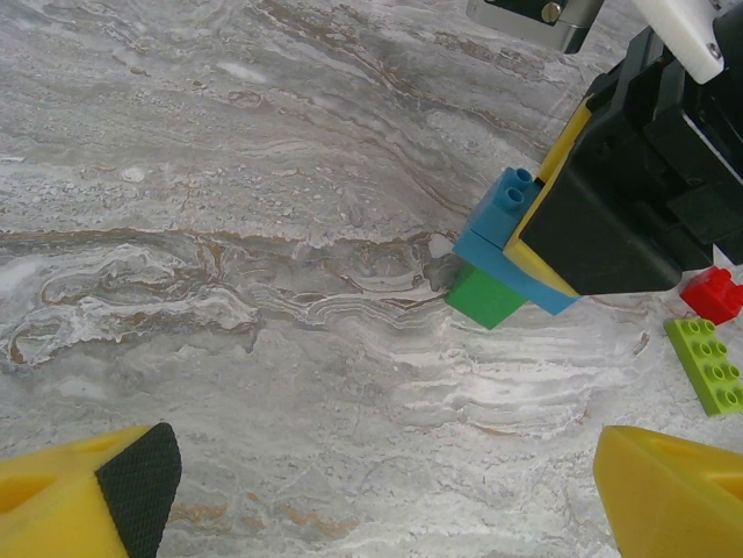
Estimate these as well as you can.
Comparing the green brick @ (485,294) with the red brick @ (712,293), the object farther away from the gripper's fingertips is the red brick.
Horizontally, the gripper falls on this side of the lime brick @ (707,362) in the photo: left
